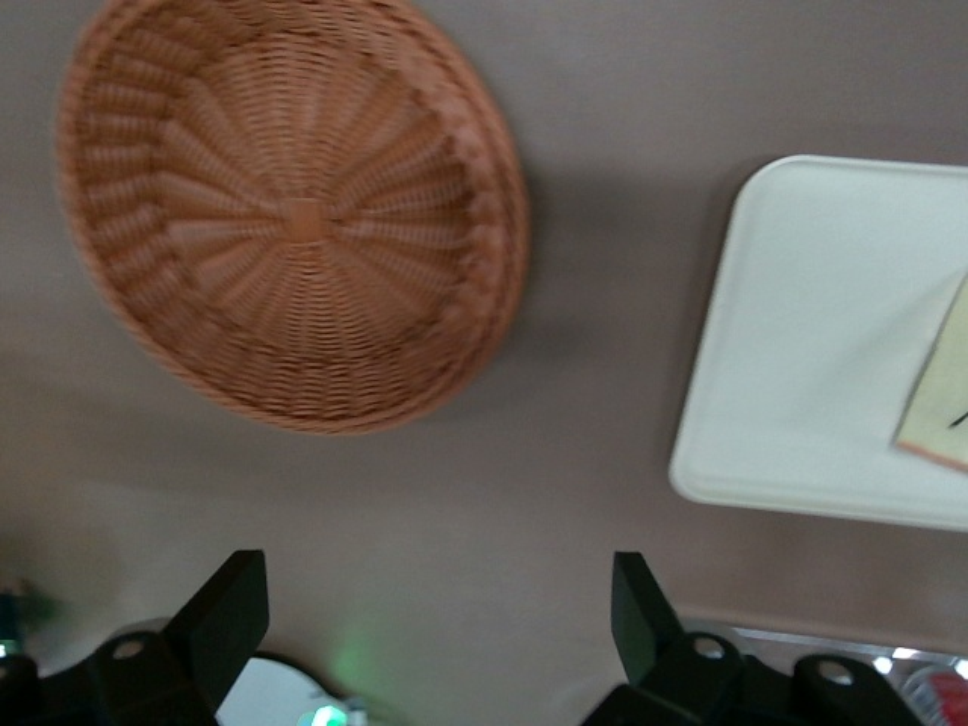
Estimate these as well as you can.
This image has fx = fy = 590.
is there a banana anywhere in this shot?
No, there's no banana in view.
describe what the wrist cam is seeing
A round wicker basket and a white tray with a pale yellow item on it sit on a grey-brown surface, with black gripper fingers and a few partly visible objects along the bottom edge.
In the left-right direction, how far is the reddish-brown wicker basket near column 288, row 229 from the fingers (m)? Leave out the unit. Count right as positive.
-0.124
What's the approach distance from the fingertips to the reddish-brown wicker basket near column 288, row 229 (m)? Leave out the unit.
0.263
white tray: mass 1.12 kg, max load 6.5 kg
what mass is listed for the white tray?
1.12 kg
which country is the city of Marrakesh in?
Morocco
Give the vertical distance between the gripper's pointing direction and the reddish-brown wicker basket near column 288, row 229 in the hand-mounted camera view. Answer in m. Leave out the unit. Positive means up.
0.108
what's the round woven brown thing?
It's a wicker basket.
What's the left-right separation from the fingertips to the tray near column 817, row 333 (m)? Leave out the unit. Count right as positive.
0.245
